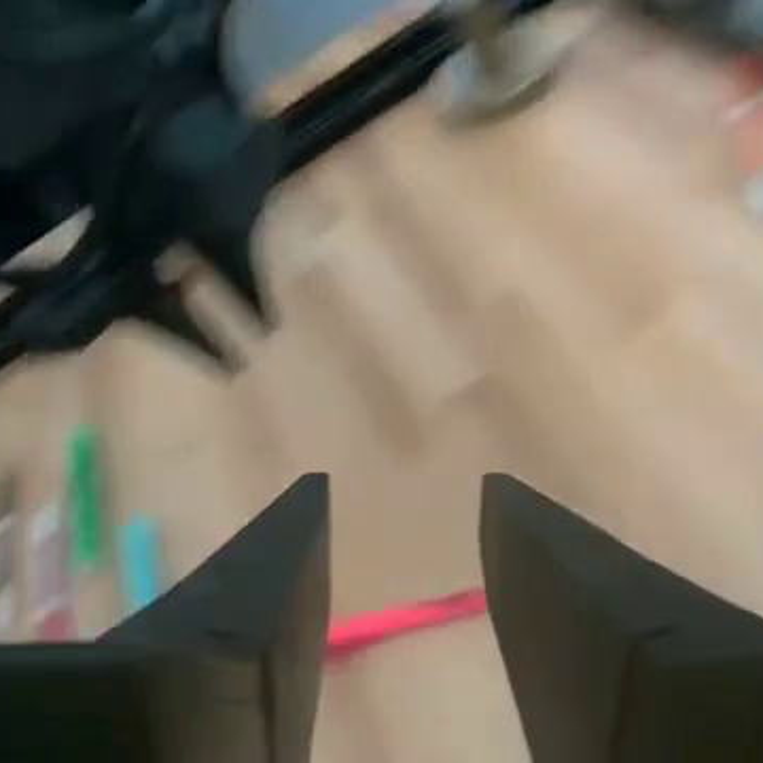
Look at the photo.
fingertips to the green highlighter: 45 cm
